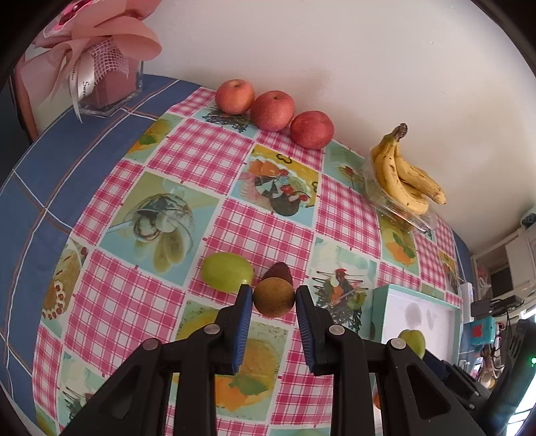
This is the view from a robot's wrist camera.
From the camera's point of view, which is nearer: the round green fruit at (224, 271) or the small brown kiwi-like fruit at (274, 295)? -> the small brown kiwi-like fruit
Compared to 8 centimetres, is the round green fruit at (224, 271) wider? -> no
